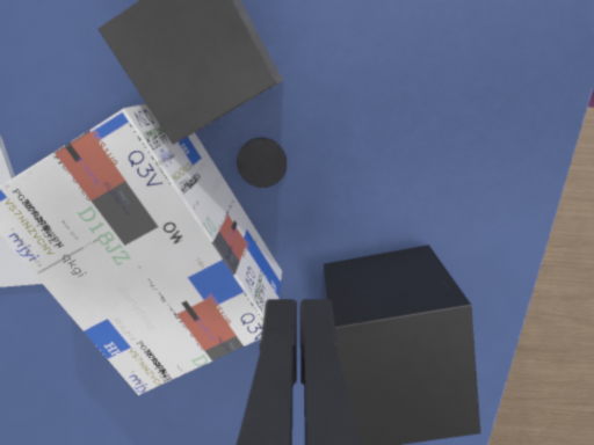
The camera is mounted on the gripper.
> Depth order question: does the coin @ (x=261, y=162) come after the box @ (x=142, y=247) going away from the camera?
yes
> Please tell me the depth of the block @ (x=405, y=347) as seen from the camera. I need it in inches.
~6.8 in
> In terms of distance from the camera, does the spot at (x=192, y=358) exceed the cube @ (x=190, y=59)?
yes
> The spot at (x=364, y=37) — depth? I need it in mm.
~188 mm
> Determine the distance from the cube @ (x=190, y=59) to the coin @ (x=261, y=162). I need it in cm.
~6.8 cm
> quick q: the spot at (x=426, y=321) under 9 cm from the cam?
no
